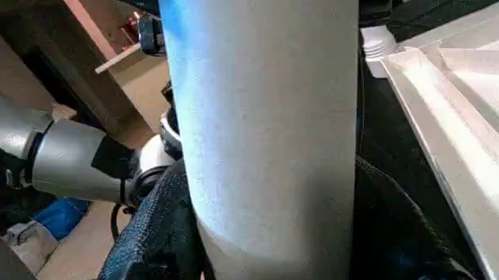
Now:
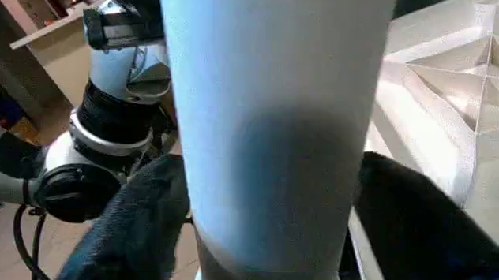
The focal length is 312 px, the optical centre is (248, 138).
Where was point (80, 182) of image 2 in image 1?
hidden
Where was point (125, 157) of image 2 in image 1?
hidden
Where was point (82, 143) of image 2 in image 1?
[172, 146]
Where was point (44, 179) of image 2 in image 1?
[138, 180]
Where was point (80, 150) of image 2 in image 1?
[170, 152]
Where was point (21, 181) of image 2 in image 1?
[119, 181]
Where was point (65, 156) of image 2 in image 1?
[157, 158]
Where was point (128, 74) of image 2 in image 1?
hidden
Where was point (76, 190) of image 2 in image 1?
hidden
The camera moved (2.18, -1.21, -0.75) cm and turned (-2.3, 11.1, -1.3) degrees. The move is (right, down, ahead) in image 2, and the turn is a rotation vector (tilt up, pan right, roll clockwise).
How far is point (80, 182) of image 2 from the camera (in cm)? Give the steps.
In image 1: hidden, so can't triangulate
Depth by eye: about 28.1 cm
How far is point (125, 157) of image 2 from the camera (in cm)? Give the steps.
In image 1: hidden, so can't triangulate
Depth by eye: about 29.3 cm
